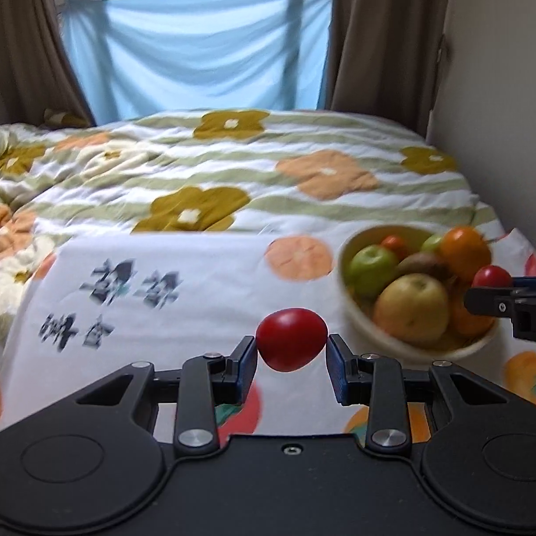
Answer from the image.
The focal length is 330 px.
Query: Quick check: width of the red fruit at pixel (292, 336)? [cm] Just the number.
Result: 3.2
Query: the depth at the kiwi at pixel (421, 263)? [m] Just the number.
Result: 0.316
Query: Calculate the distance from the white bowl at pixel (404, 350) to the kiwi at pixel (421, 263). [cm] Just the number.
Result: 9.4
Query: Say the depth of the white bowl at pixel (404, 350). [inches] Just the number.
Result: 10.8
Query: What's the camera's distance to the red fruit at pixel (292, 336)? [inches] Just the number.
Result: 5.5
